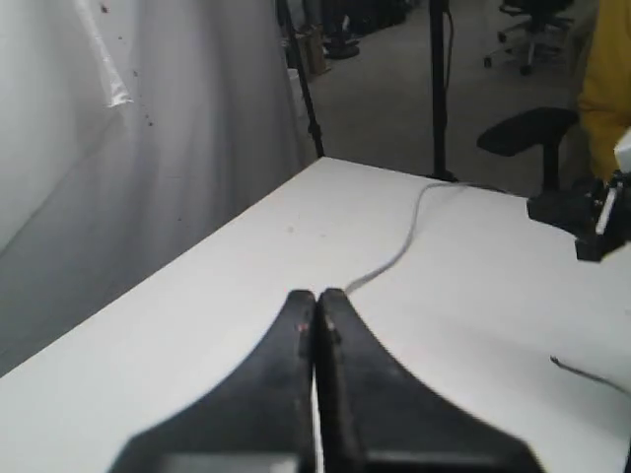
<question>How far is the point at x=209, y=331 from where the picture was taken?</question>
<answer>27.6 inches</answer>
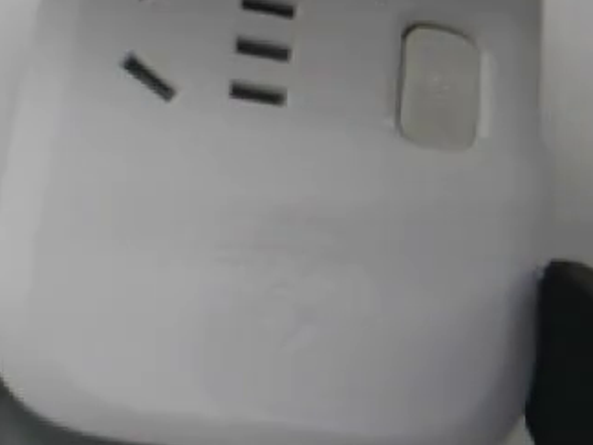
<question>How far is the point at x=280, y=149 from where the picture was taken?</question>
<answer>4.2 inches</answer>
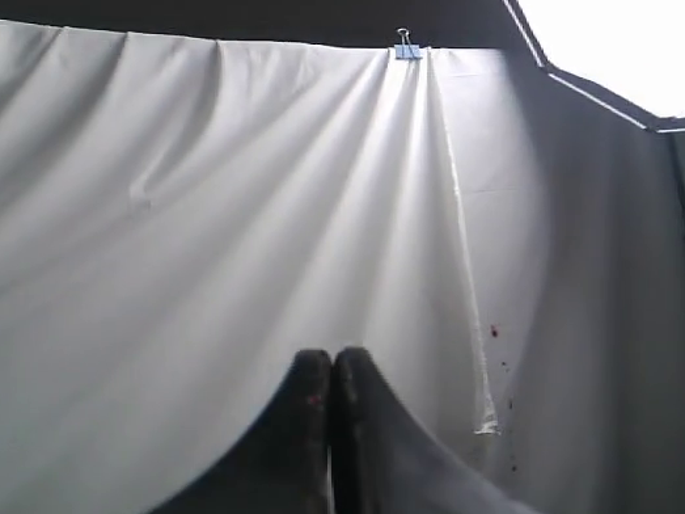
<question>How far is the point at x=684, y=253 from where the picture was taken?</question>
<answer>56.2 inches</answer>
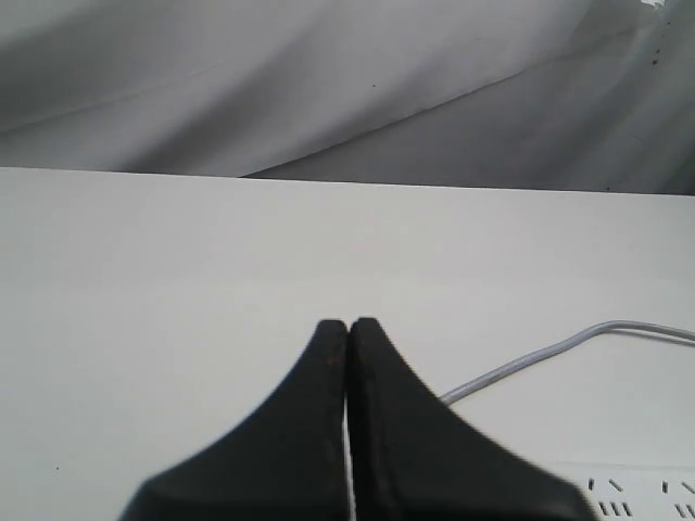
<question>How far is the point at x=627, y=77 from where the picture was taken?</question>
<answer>39.6 inches</answer>
